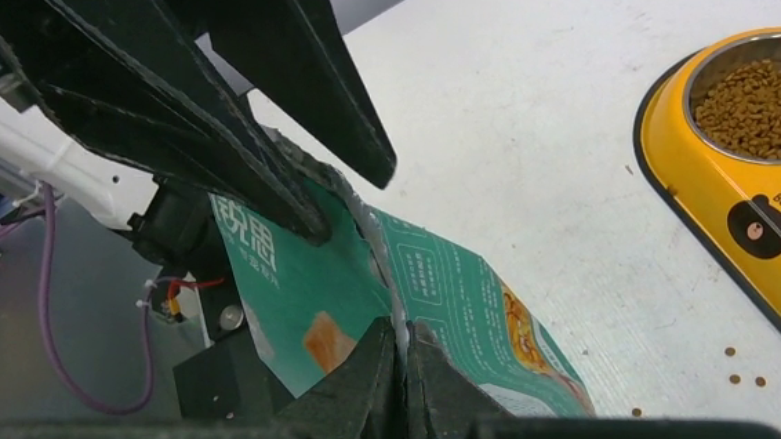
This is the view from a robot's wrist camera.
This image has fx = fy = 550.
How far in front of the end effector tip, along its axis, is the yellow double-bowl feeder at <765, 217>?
21.5 centimeters.
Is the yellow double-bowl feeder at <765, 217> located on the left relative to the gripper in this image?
No.
